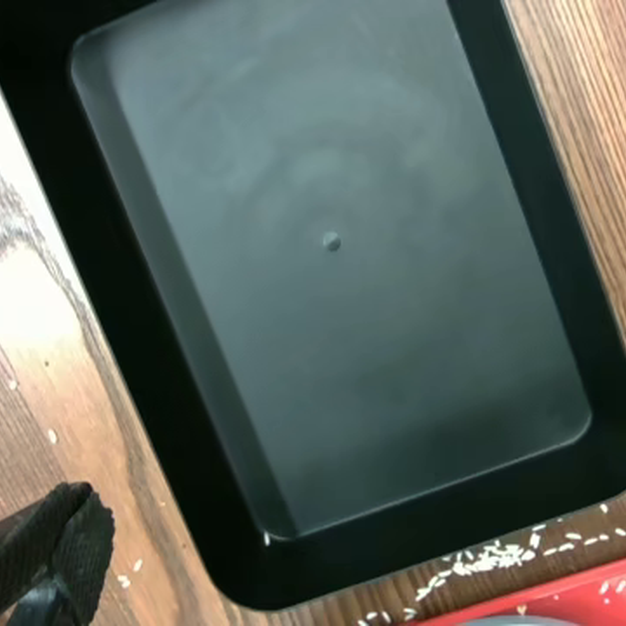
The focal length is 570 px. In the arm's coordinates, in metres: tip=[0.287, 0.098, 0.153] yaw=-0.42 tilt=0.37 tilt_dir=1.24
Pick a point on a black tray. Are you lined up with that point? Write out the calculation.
Black tray: at (357, 322)
Where the gripper would land: (390, 357)
Offset right in the image ≈ -0.016 m
Offset up in the image ≈ 0.016 m
Image right, in the arm's axes = (cos(yaw), sin(yaw)) = (cos(-0.42), sin(-0.42)) = (0.913, -0.408)
Image up, in the arm's axes = (-sin(yaw), cos(yaw)) = (0.408, 0.913)
Move = offset right × image right + offset up × image up = -0.016 × (0.913, -0.408) + 0.016 × (0.408, 0.913) = (-0.008, 0.021) m
Target = tip + move = (0.287, 0.098) + (-0.008, 0.021) = (0.279, 0.119) m
Length of the move = √((-0.008)² + 0.021²) = 0.022 m
Lined up (within 0.02 m)? 0.022 ≥ 0.02, so no
